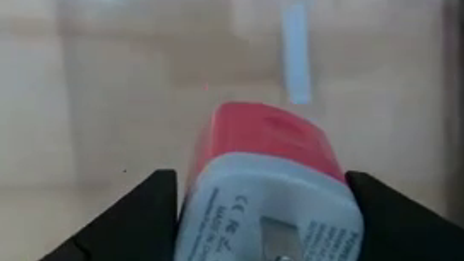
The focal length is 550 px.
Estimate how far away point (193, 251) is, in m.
0.09
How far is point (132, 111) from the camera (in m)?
0.21
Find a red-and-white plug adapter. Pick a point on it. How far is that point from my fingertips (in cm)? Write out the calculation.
Where the fingertips would meet: at (263, 195), depth ≈ 10.9 cm
Red-and-white plug adapter: at (270, 231), depth ≈ 8.7 cm
Forward = object depth - fingertip depth = 8.7 - 10.9 = -2.2 cm
Right of the fingertips ≈ -0.1 cm
Down from the fingertips ≈ 0.2 cm
Straight-line distance = √(forward² + right² + down²) = √((-2.2)² + (-0.1)² + 0.2²) = 2.2 cm
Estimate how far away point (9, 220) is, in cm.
21.7
